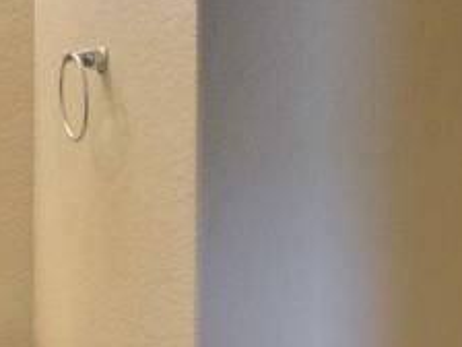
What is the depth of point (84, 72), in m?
1.47
